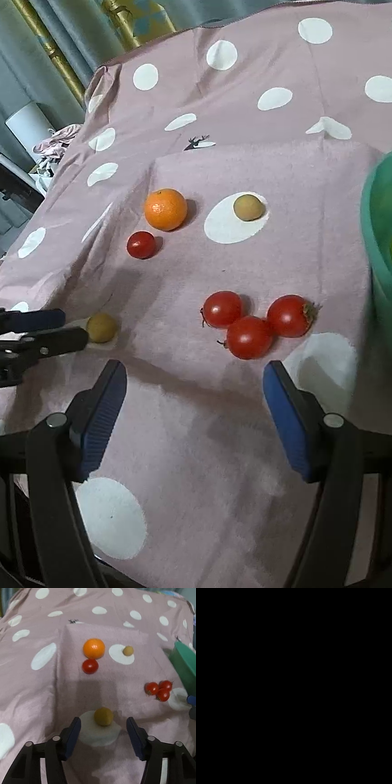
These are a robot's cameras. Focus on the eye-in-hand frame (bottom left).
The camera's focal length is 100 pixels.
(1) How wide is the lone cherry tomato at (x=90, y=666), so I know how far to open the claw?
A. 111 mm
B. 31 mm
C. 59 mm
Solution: B.
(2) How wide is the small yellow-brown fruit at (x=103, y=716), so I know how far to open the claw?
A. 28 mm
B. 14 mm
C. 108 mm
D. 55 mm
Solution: A.
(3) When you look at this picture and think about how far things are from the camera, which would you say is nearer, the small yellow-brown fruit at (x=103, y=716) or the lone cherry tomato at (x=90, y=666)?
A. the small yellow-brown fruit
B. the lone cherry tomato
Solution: A.
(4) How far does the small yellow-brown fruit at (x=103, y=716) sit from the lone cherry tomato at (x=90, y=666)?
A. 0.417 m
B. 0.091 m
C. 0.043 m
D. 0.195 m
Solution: B.
